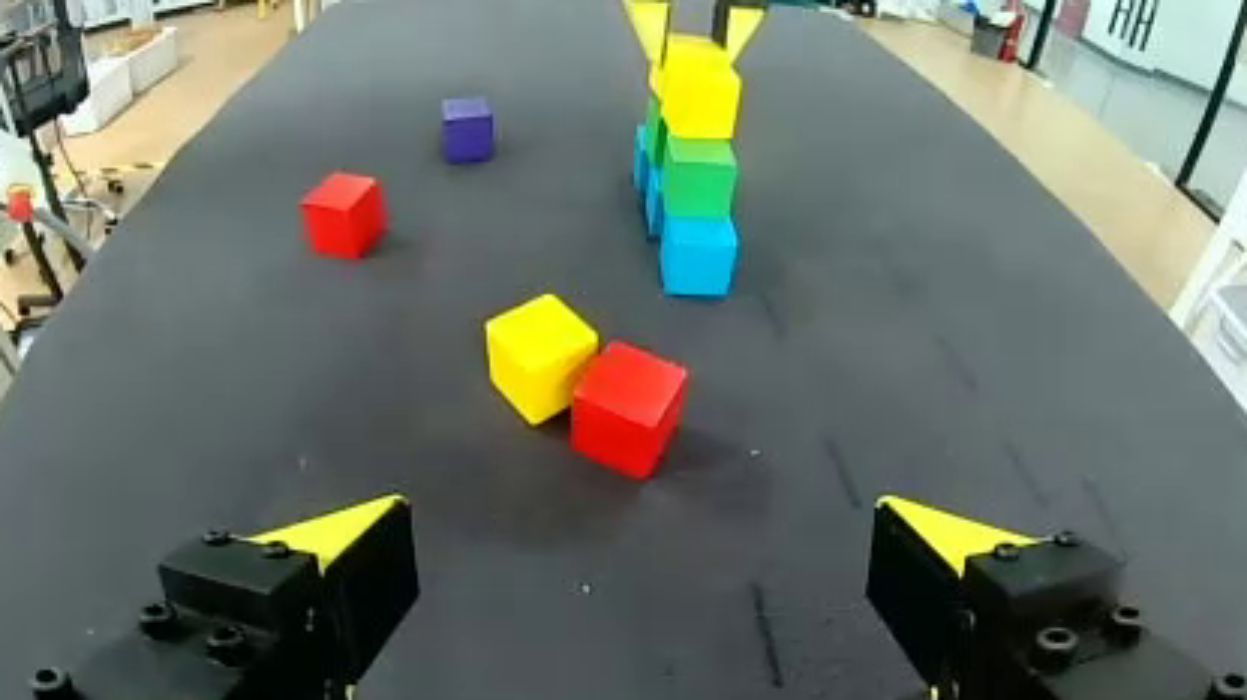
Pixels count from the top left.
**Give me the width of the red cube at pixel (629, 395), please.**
approximately 0.034 m

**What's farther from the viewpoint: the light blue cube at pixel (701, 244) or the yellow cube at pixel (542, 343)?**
the light blue cube

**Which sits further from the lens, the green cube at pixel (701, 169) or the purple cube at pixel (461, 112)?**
the purple cube

